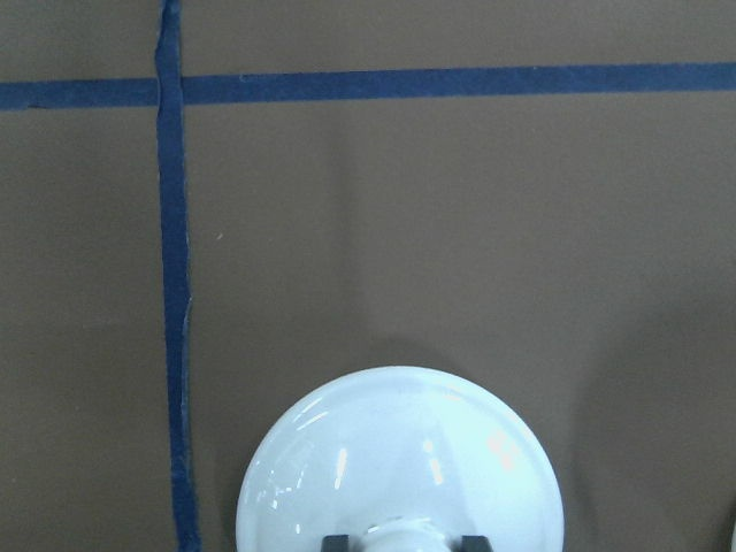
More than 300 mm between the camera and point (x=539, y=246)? no
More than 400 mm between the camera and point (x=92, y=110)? no
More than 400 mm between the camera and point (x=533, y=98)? no
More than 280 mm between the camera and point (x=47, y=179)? no
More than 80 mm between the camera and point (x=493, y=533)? yes
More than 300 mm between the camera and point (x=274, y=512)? no
